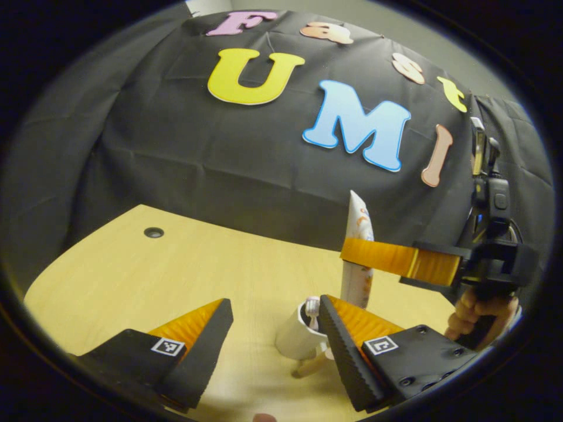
can see the cup: yes
